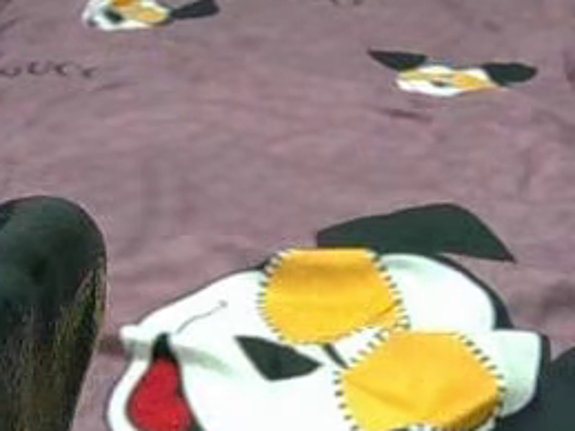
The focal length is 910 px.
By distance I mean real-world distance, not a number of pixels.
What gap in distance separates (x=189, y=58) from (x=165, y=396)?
1.450 feet

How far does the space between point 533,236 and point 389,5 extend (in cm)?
47.7

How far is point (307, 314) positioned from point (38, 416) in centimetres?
34.9

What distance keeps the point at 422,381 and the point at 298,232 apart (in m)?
0.153

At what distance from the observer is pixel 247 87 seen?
712 mm

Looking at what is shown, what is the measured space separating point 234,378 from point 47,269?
1.007ft

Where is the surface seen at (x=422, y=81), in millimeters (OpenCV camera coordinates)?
(111, -112, 738)

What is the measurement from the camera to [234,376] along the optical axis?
386 mm

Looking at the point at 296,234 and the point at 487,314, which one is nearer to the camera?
the point at 487,314

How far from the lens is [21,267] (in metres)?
0.081

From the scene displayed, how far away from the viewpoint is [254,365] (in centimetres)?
39.1

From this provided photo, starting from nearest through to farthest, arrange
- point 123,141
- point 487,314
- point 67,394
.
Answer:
1. point 67,394
2. point 487,314
3. point 123,141

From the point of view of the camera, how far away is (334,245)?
1.612 feet

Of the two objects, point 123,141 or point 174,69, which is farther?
point 174,69

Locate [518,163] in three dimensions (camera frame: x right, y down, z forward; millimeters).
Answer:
(151, -35, 585)

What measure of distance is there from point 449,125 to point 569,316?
0.814 ft

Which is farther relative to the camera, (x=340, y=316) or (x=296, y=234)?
(x=296, y=234)

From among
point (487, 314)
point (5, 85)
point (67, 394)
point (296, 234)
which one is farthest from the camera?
point (5, 85)

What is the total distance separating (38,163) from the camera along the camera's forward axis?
0.591 m

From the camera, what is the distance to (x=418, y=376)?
379 millimetres

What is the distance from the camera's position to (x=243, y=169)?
583 millimetres

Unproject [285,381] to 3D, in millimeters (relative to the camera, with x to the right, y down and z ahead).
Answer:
(-1, 69, 382)

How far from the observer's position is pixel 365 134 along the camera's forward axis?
0.635 metres
